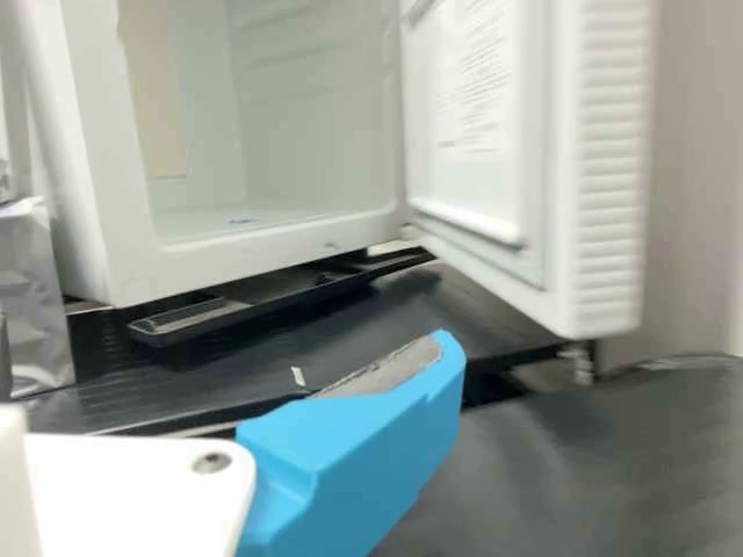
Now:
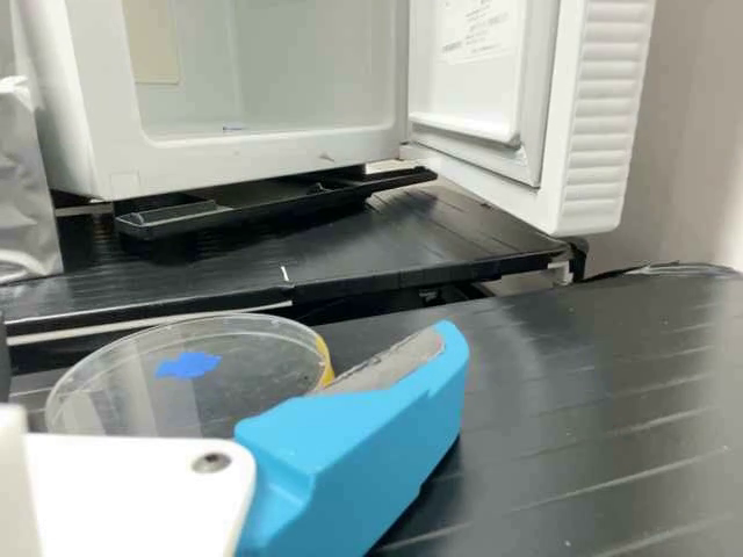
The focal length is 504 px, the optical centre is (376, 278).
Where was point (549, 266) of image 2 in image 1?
[561, 355]
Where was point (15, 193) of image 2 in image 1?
[29, 308]
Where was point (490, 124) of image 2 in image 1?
[493, 223]
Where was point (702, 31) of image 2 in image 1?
[690, 127]
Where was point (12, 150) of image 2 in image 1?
[27, 268]
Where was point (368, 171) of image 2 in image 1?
[372, 252]
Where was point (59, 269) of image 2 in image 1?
[71, 380]
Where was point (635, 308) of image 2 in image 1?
[656, 412]
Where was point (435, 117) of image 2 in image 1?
[437, 207]
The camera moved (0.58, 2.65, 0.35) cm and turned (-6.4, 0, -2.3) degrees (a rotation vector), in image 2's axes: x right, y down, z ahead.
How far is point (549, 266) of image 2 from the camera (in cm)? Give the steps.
Match in image 1: (561, 355)
Lens distortion: small
With the camera's turn undone = (561, 355) rotated by (6.4, 0, 2.3) degrees = (557, 305)
Disparity in y = 305 - 266 = 39 px
Pixels from centre = 305 - 278 = 27 px
Depth = (focal length * move down - pixels from centre * move ahead) / disparity = (504 * 2.65 - 27 * 0.35) / 39 = (1335.6 - 9.45) / 39 = 1326.15 / 39 = 34.0 cm
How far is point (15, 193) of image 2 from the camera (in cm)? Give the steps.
Match in image 1: (29, 308)
Lens distortion: small
With the camera's turn undone = (29, 308) rotated by (6.4, 0, 2.3) degrees = (29, 238)
Disparity in y = 238 - 193 = 45 px
Pixels from centre = 238 - 278 = -40 px
Depth = (focal length * move down - pixels from centre * move ahead) / disparity = (504 * 2.65 - (-40) * 0.35) / 45 = (1335.6 - (-14)) / 45 = 1349.6 / 45 = 30.0 cm
